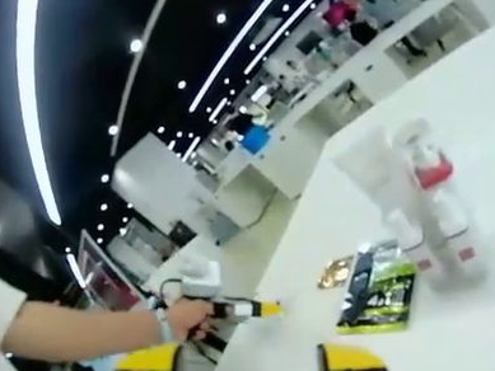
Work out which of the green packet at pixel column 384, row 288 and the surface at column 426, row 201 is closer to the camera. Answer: surface at column 426, row 201
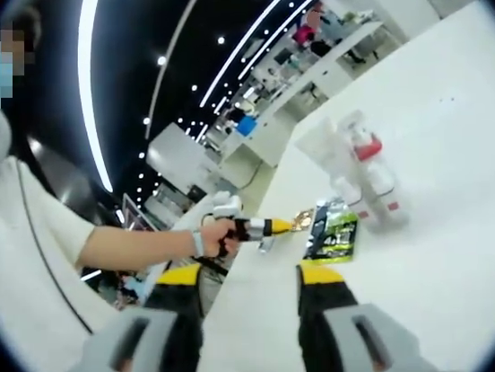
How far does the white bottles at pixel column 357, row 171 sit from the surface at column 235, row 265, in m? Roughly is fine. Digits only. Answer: 0.5
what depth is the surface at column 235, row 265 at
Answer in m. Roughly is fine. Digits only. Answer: 0.6
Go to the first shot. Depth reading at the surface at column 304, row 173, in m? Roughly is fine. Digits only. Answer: 2.9
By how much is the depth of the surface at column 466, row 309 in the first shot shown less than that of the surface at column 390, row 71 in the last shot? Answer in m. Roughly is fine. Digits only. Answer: 0.3
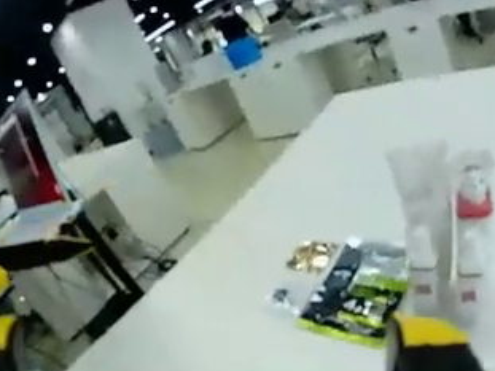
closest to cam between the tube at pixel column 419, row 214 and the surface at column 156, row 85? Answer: tube at pixel column 419, row 214
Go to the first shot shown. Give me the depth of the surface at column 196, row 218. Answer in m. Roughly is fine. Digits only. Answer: 4.5
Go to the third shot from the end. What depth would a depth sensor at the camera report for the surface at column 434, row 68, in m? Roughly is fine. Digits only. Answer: 0.7
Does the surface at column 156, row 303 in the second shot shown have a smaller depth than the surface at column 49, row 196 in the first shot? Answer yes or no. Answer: yes
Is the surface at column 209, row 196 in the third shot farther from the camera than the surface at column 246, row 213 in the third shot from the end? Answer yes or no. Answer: no
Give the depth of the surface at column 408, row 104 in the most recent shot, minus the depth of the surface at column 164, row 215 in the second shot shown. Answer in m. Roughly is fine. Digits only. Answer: -4.1
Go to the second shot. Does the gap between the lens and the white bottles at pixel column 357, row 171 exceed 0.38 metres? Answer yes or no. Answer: no
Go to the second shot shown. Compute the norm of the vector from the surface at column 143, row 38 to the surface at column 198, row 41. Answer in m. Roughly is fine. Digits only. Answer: 1.4
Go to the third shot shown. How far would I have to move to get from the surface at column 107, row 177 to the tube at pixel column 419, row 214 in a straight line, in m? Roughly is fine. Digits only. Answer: 1.9
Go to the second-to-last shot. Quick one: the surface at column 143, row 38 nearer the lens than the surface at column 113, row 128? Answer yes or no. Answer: yes
